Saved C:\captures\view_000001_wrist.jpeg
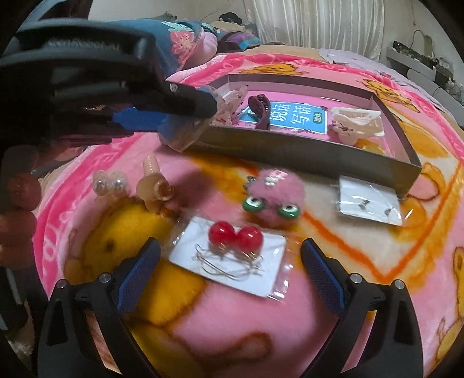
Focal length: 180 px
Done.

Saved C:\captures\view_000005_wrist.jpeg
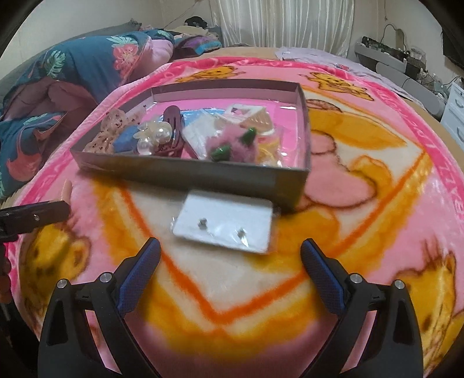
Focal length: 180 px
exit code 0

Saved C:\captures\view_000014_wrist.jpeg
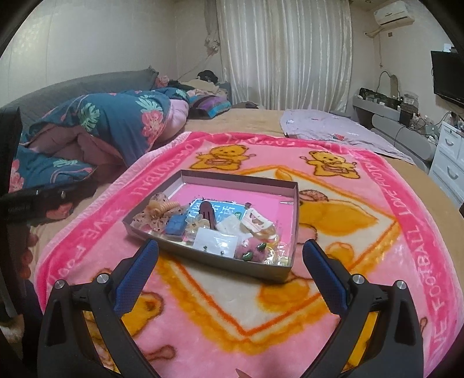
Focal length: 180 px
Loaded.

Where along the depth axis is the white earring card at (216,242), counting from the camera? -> 25.3 cm.
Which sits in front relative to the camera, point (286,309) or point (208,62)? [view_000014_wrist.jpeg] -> Point (286,309).
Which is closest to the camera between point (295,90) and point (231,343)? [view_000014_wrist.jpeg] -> Point (231,343).
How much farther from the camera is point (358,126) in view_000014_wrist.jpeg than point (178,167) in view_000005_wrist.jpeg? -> 96.6 cm.
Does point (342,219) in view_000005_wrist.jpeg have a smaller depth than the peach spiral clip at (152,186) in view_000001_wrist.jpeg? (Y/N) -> Y.
